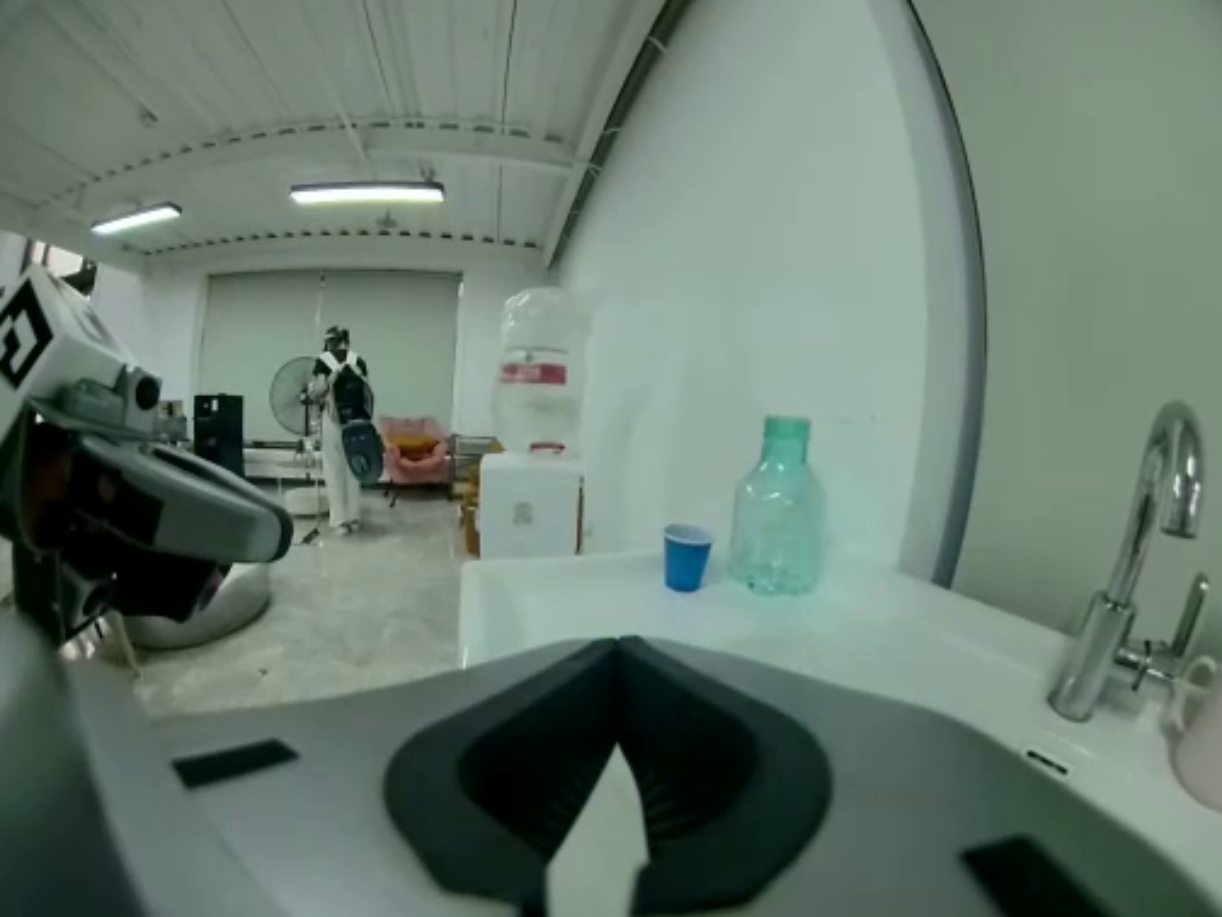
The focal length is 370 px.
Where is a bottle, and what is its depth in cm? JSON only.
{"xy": [779, 505], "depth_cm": 44.7}
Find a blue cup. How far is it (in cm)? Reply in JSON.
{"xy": [687, 544], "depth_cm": 45.3}
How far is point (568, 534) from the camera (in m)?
1.033
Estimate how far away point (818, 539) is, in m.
0.444
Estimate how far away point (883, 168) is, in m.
0.382
